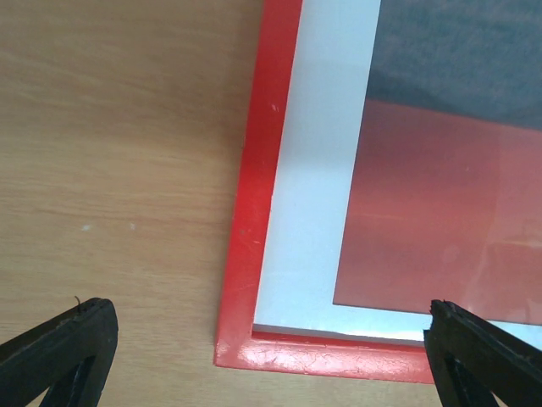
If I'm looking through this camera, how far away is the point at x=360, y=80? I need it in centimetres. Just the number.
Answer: 19.9
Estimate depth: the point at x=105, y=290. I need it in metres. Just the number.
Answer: 0.194
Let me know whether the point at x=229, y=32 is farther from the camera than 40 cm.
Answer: nope
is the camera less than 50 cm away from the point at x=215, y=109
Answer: yep
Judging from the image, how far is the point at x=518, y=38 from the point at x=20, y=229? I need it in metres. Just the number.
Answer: 0.321
